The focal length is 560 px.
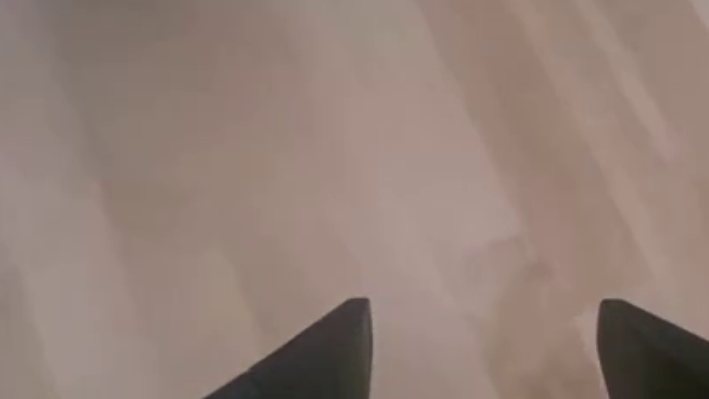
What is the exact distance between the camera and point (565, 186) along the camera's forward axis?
0.279m

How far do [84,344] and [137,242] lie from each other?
0.053m

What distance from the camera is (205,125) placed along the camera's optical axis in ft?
1.012

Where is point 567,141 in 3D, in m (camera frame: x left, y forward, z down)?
(-0.111, 0.286, -0.031)

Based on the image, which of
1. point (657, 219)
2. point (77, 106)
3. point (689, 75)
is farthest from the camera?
point (77, 106)

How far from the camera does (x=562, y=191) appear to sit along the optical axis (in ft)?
0.915

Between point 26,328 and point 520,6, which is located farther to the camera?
point 520,6

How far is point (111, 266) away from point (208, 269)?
47 millimetres

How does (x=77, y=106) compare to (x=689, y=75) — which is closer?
(x=689, y=75)

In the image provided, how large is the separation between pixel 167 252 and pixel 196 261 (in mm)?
15

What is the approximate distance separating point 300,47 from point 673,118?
7.98 inches

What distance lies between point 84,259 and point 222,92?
0.107 metres

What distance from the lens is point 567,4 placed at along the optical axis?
0.310 metres

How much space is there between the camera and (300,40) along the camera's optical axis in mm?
318

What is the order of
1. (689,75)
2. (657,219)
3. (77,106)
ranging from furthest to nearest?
(77,106), (689,75), (657,219)

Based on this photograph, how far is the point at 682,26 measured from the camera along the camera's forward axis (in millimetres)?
299

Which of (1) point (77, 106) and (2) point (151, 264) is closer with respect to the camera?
(2) point (151, 264)

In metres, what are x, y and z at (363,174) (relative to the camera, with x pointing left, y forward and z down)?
(-0.005, 0.292, -0.012)

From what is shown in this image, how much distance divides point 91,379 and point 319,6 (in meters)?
0.221

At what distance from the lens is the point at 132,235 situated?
29.4 cm

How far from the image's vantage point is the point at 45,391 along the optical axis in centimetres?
27.5

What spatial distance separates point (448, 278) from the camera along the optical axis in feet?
0.892

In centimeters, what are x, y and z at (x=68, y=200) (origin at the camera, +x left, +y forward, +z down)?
(14.0, 30.3, 0.1)
